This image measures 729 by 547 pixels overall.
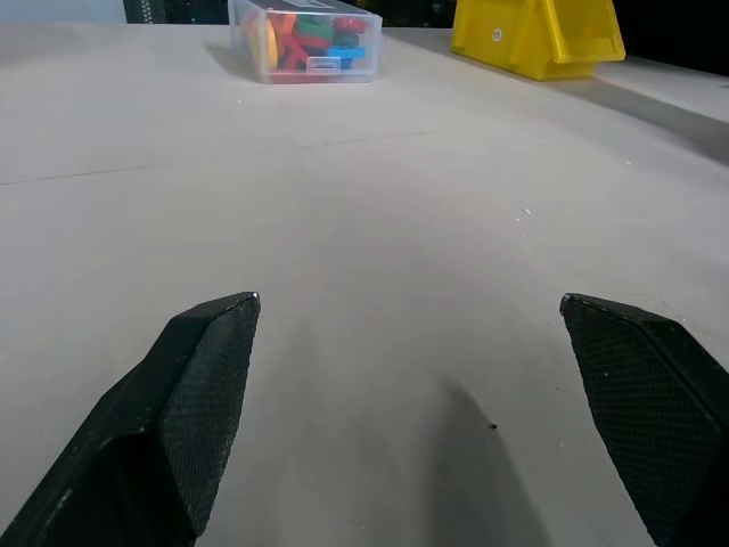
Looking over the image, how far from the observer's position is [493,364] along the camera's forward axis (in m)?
0.127

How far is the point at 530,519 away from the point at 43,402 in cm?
11.2

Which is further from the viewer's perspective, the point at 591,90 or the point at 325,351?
the point at 591,90

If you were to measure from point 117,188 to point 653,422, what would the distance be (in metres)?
0.197

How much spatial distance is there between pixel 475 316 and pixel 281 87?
266mm

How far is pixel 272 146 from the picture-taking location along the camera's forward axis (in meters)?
0.236

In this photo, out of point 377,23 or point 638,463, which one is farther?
point 377,23

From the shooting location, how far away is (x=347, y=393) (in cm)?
11.5

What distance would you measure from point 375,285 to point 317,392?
1.86 inches

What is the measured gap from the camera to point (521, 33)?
0.441 m

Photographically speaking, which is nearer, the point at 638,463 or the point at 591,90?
the point at 638,463

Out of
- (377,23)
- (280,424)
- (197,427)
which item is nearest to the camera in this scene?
(197,427)

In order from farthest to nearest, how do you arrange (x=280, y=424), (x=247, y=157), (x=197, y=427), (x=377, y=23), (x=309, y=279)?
1. (x=377, y=23)
2. (x=247, y=157)
3. (x=309, y=279)
4. (x=280, y=424)
5. (x=197, y=427)

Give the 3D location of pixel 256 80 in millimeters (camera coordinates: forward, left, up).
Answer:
(341, 83, 150)

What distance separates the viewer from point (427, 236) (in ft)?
0.588

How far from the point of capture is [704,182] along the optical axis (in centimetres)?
25.8

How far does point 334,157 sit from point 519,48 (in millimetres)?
324

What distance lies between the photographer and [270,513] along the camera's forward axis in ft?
0.291

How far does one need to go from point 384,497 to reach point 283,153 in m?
0.181

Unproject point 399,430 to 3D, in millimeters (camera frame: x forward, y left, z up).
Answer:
(108, -8, -37)

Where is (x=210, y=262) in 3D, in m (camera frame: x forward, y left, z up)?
(0.150, 0.052, 0.005)

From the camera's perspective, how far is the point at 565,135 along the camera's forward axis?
30.5 cm

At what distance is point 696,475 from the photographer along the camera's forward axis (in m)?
0.061
